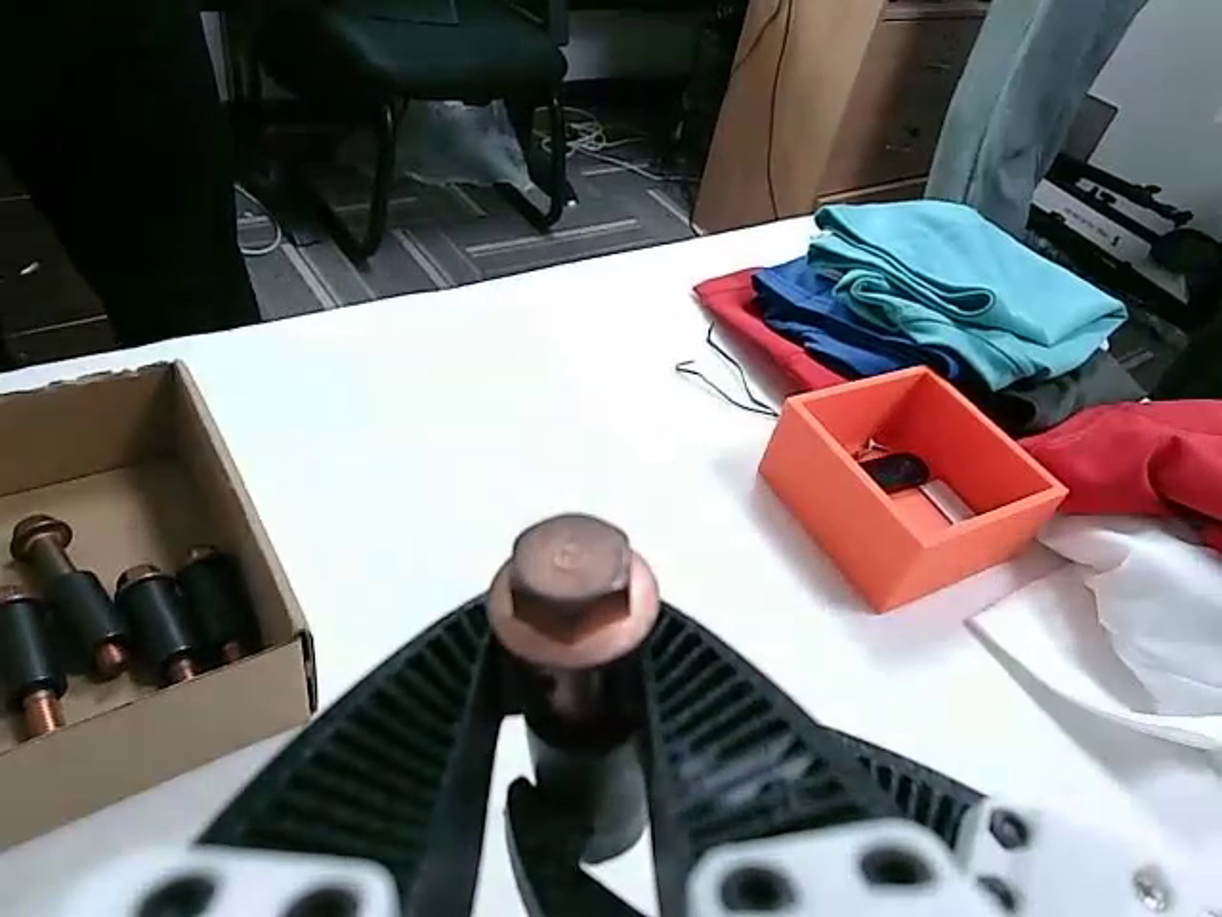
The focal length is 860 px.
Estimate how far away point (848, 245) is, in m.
0.526
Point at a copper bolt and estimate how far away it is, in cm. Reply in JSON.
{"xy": [44, 715], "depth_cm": 29.0}
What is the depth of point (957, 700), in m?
0.373
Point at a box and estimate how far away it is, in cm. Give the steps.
Pixel: (892, 543)
Edges: (828, 388), (986, 567)
Size in the image = √((986 − 828)² + (567 − 388)²) = 239 px
Actual size ≈ 11.5 cm
Distance = focal length × actual size / size in the image = 860 × 11.5 / 239 = 41.4 cm
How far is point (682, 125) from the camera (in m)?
2.108
